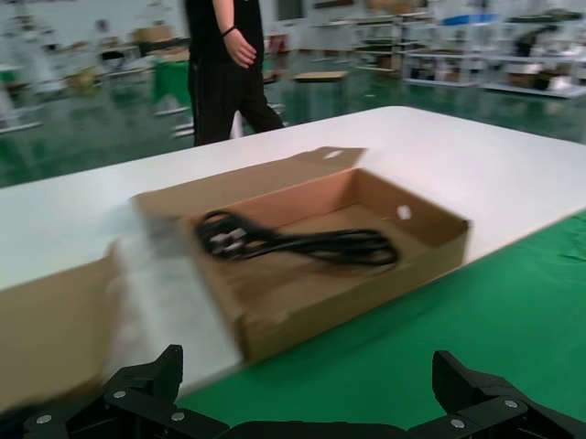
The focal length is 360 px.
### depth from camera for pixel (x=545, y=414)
About 9.6 cm from the camera.

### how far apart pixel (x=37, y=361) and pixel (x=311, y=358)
19.8 cm or so.

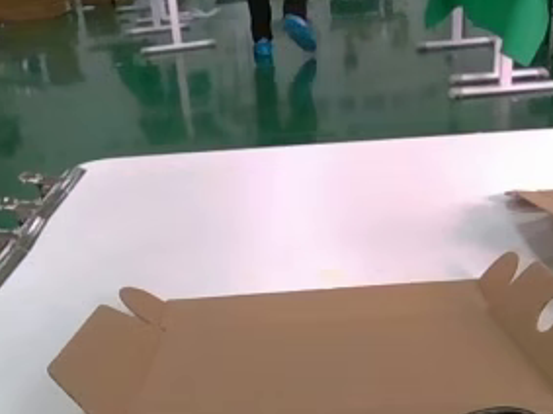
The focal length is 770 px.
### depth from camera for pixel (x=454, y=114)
About 356.3 cm from the camera.

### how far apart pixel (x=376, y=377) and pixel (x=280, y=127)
316.0 cm or so.

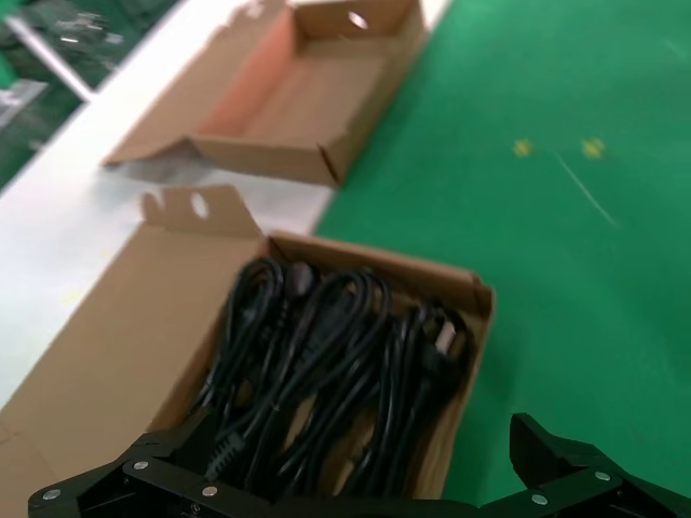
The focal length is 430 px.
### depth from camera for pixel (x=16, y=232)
About 56.2 cm from the camera.

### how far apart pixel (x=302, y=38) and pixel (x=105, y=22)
329.0 cm or so.

